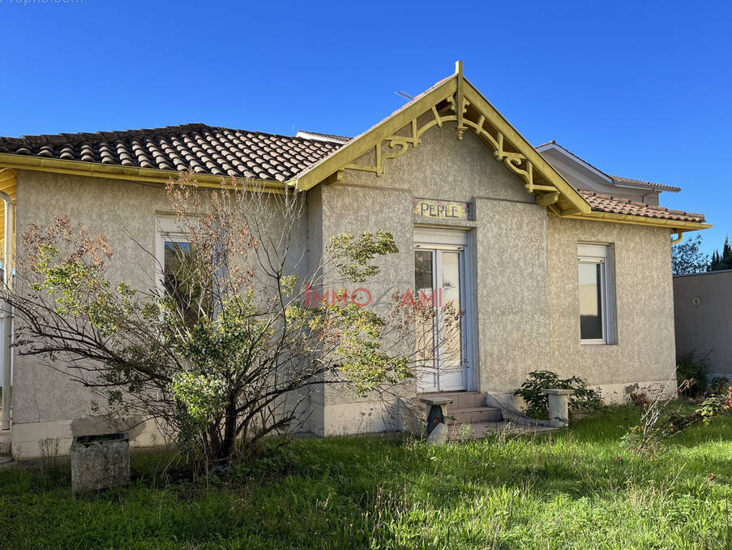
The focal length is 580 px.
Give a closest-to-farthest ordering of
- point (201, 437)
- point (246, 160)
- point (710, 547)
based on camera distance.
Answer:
1. point (710, 547)
2. point (201, 437)
3. point (246, 160)

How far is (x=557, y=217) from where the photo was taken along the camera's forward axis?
448 inches

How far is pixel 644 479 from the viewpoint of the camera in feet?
19.9

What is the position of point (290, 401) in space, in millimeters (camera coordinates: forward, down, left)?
(9074, 1993, 1182)

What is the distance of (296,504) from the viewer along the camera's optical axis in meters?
5.17

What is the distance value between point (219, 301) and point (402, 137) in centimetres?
441

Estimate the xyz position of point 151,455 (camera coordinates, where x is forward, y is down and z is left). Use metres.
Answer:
(7.32, 2.29, 2.72)

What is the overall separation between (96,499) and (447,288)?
640 centimetres

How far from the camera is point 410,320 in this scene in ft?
23.5

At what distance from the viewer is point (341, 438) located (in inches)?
327

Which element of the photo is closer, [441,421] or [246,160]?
[441,421]

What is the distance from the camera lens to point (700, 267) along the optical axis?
32.3m

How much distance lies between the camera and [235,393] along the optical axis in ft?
19.7

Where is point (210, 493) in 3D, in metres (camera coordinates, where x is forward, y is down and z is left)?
(5.52, 2.09, 1.49)

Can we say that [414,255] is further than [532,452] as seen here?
Yes

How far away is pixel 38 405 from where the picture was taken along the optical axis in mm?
7628

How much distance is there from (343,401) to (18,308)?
4483mm

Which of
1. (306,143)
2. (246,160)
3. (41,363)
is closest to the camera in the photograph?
(41,363)

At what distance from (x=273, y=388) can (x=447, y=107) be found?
5.59 metres

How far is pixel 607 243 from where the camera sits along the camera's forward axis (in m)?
12.0

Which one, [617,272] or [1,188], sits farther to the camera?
[617,272]

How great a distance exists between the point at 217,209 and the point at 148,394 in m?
2.16

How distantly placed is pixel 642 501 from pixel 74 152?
8030 mm
